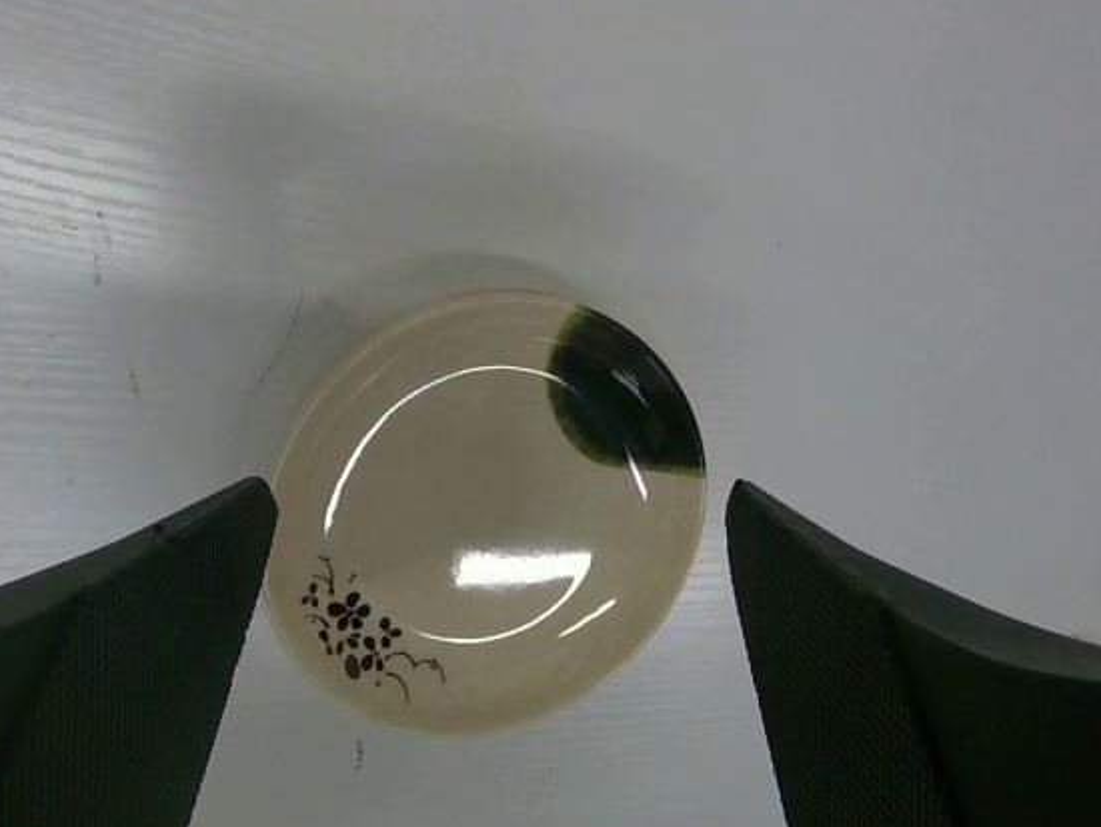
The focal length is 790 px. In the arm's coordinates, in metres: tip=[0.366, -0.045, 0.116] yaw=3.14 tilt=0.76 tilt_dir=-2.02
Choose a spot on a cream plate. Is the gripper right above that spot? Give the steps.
Cream plate: pixel (489, 487)
Where the gripper would land: (384, 393)
Offset right in the picture ≈ 0.033 m
Offset up in the picture ≈ -0.033 m
Picture right, in the arm's axes = (cos(yaw), sin(yaw)) = (cos(3.14), sin(3.14)) = (-1.000, 0.002)
Picture up, in the arm's axes = (-sin(yaw), cos(yaw)) = (-0.002, -1.000)
Move = offset right · picture right + offset up · picture up = 0.033 · (-1.000, 0.002) + (-0.033) · (-0.002, -1.000) = (-0.033, 0.033) m
New position = tip + move = (0.366, -0.045) + (-0.033, 0.033) = (0.333, -0.012) m
Distance to move = √((-0.033)² + 0.033²) = 0.047 m
Lined up (within 0.02 m)? 0.047 ≥ 0.02, so no
